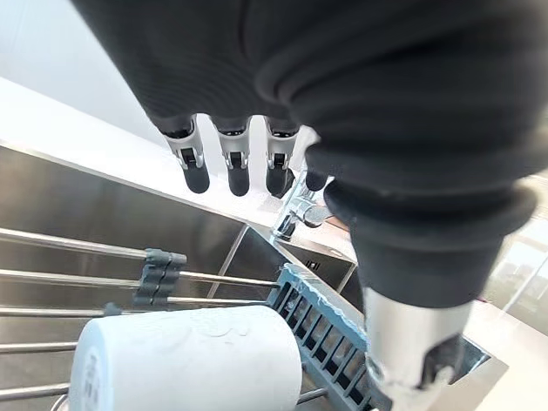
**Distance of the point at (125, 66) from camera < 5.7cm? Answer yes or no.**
no

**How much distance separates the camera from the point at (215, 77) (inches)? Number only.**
2.8

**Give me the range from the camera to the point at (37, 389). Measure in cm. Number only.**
15.0

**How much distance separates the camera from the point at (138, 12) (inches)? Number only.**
2.3

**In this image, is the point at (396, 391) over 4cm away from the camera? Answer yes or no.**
yes

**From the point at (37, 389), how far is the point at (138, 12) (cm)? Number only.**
20.6

